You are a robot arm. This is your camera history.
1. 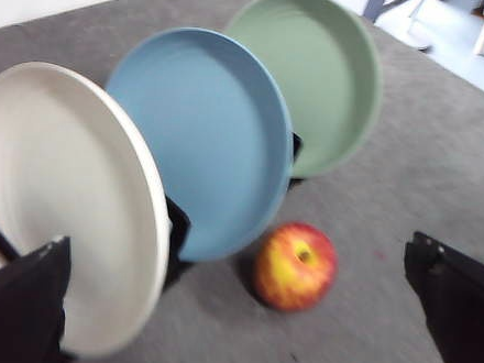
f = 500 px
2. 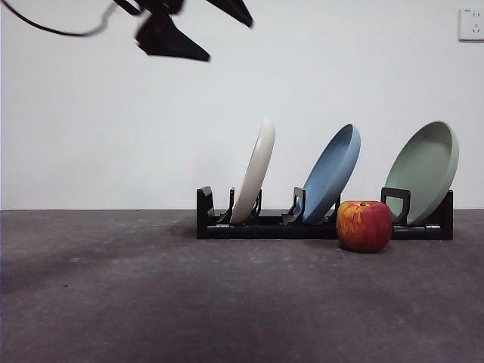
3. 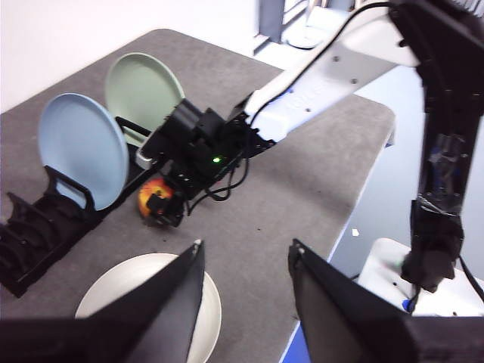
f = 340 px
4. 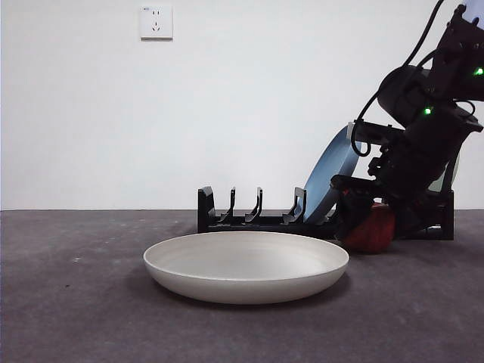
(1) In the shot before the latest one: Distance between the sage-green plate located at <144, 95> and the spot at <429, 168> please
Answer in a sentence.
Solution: The sage-green plate located at <144, 95> and the spot at <429, 168> are 0.528 m apart.
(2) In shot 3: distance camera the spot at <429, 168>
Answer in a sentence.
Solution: From where the picture was taken, the spot at <429, 168> is about 0.440 m away.
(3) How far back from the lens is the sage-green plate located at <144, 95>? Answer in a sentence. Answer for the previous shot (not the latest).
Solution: The camera is separated from the sage-green plate located at <144, 95> by 0.691 m.
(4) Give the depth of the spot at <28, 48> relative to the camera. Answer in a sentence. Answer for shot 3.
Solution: From the look of it, the spot at <28, 48> is 0.792 m from the camera.
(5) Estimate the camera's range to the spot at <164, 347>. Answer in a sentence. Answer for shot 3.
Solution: The distance from the camera to the spot at <164, 347> is 0.086 m.
